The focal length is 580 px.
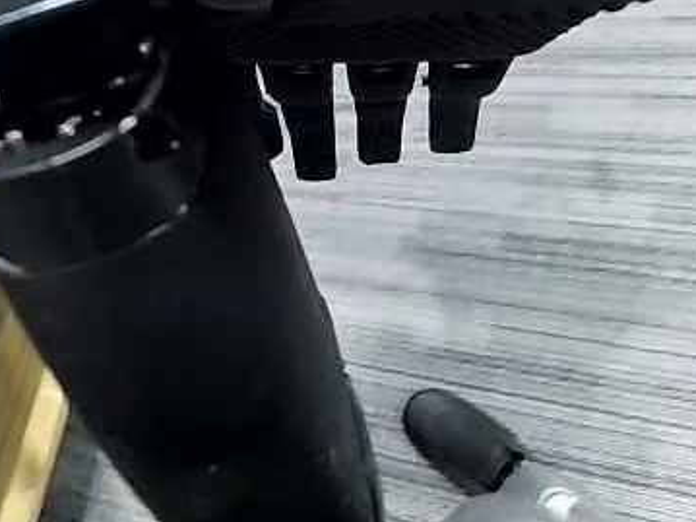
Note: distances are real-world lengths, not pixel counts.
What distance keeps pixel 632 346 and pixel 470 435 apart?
18.4cm

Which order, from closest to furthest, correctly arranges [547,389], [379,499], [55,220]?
[55,220] < [379,499] < [547,389]

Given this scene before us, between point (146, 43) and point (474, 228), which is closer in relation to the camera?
point (146, 43)

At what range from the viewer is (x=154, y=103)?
2.43 inches

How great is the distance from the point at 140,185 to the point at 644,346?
61.6cm

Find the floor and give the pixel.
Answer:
(669,239)

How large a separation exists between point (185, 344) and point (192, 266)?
0.011 meters

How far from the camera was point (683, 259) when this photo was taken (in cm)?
60.2

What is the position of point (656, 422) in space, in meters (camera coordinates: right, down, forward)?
(0.284, 0.147, 0.569)

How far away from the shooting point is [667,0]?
2.199 ft

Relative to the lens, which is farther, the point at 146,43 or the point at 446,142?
the point at 446,142

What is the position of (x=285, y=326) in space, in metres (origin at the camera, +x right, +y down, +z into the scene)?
(-0.009, 0.009, 0.085)

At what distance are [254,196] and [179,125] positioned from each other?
1.6 centimetres

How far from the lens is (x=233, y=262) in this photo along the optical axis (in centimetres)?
7.6

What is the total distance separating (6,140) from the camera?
2.56 inches

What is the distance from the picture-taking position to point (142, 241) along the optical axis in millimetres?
67

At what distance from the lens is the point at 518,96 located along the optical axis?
678 mm

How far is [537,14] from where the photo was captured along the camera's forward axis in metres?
0.062
